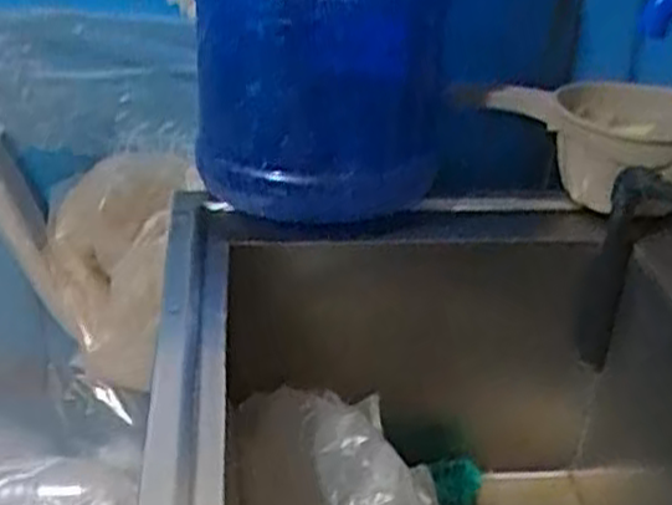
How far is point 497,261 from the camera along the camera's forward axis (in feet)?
3.508

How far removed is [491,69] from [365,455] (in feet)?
1.570

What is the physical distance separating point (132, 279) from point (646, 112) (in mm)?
643

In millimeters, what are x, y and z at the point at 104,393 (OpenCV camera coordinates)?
(-334, 204, 1319)

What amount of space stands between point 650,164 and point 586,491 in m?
0.418

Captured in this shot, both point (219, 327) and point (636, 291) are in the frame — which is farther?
point (636, 291)

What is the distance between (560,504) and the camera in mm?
1110

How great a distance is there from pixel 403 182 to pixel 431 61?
5.53 inches

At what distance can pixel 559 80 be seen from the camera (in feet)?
3.640

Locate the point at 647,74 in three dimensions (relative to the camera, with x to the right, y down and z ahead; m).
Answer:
(0.409, -0.234, 1.183)

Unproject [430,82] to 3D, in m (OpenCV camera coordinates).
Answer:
(0.104, -0.187, 0.999)

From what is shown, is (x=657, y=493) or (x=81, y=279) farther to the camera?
(x=81, y=279)

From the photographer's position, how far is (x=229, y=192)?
938 millimetres

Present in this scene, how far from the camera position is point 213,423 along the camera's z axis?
2.384 ft

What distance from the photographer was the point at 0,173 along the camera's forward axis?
1191mm

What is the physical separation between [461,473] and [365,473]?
0.290 m

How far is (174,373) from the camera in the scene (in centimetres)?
82.4

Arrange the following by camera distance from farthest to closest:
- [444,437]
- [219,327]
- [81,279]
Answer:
1. [81,279]
2. [444,437]
3. [219,327]

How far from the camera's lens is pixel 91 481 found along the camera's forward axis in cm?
99.6

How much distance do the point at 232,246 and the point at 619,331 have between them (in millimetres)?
463

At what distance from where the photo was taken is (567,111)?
1.047 meters

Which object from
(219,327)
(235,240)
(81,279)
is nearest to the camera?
(219,327)

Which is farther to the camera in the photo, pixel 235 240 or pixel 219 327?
pixel 235 240
